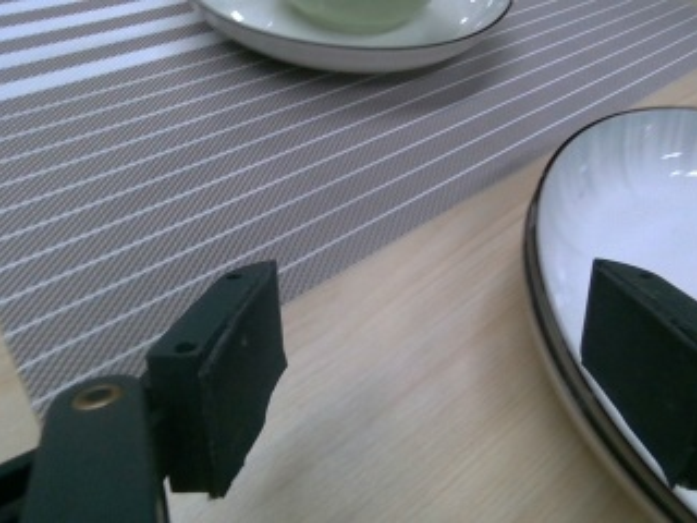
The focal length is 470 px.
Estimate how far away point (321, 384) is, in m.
0.148
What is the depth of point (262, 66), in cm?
23.7
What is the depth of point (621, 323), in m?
0.085
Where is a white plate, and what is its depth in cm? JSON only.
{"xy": [399, 55], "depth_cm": 20.8}
